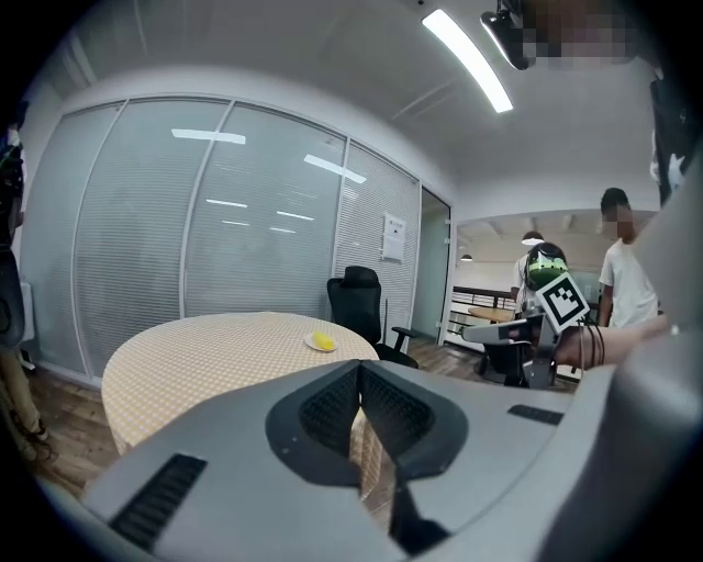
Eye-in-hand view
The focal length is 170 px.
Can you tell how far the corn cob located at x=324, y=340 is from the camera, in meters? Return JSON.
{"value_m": 0.624}

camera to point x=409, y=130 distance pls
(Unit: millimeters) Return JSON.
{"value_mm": 1721}

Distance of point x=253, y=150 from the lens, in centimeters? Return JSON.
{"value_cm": 90.7}

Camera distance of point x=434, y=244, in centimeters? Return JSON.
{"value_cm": 246.0}

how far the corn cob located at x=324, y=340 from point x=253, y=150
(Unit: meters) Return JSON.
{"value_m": 1.361}

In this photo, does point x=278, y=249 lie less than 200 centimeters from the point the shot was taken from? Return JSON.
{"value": true}

